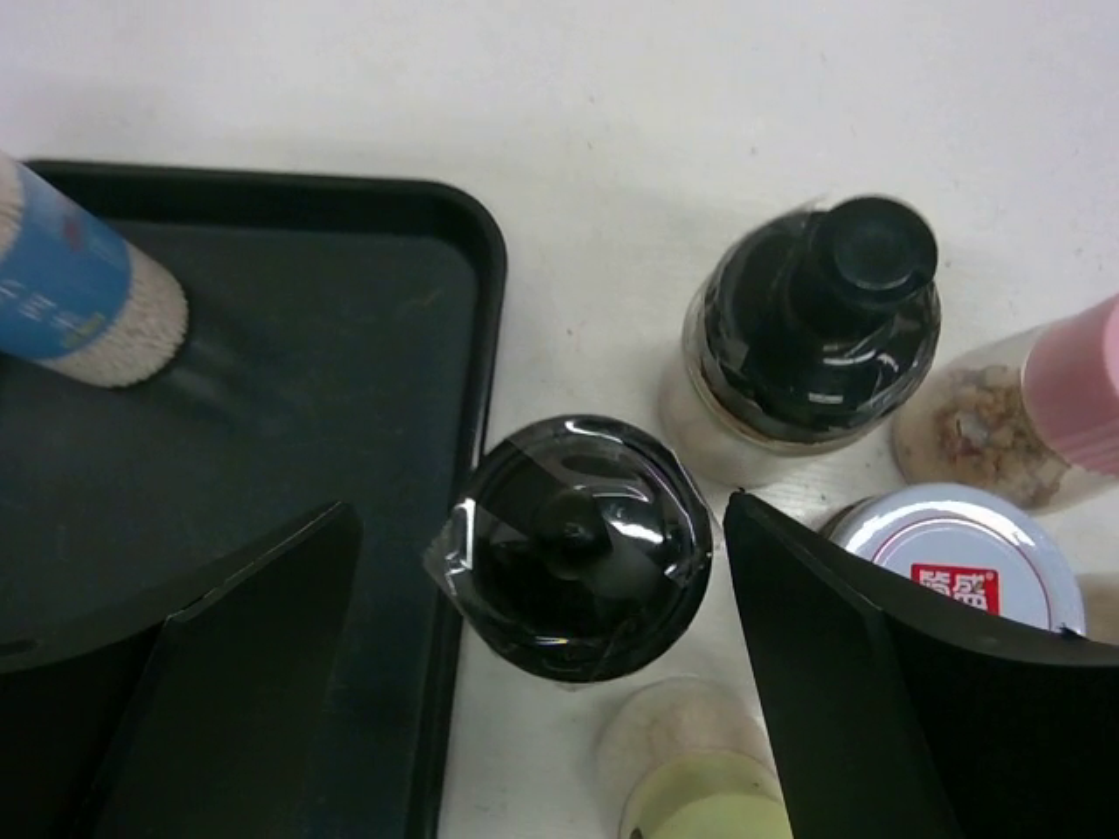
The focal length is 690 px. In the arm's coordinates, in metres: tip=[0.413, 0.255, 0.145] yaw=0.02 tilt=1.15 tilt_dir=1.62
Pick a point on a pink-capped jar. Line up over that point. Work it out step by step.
Pink-capped jar: at (1016, 420)
Spot straight below the gripper: (539, 514)
Error right in the image: about 0.134 m
Error up in the image: about 0.032 m
Image right, in the arm's axes = (cos(yaw), sin(yaw)) = (cos(0.02), sin(0.02)) = (1.000, 0.020)
Image up, in the arm's axes = (-sin(yaw), cos(yaw)) = (-0.020, 1.000)
Move = error right * image right + error up * image up = 0.134 * (1.000, 0.020) + 0.032 * (-0.020, 1.000) = (0.133, 0.035) m
Target = tip + move = (0.413, 0.255) + (0.133, 0.035) = (0.546, 0.290) m
Distance to move = sqrt(0.133^2 + 0.035^2) = 0.138 m
Lined up before moving (within 0.02 m)? 0.138 >= 0.02, so no
